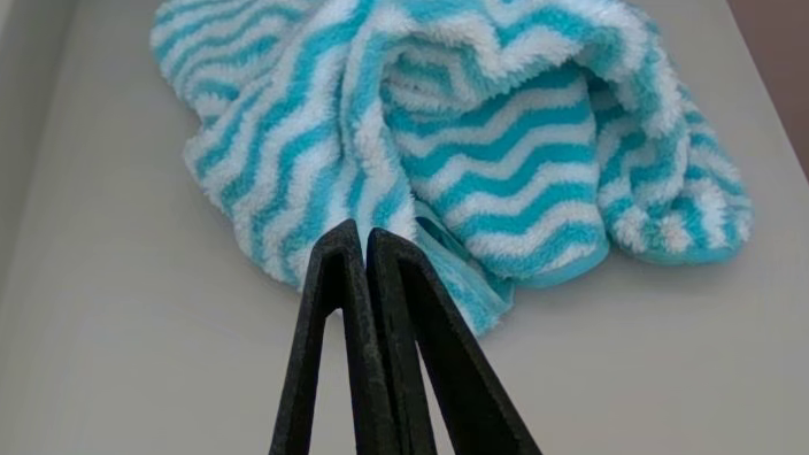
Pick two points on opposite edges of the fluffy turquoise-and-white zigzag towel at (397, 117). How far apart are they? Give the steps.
Physical span ~ 18.2 cm
Edges: (195, 179), (658, 38)
Span in pixels = sqrt((658 - 195)**2 + (179 - 38)**2) = 484 px
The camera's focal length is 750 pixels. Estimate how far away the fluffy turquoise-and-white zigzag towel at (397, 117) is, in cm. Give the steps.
Distance = focal length * physical span / span in pixels = 750 * 18.2 / 484 = 28.2 cm
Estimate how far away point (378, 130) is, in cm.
25.8
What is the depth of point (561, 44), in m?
0.246
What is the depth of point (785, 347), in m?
0.299
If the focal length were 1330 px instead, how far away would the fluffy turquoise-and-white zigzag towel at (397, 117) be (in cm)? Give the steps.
Distance = focal length * physical span / span in pixels = 1330 * 18.2 / 484 = 50.0 cm
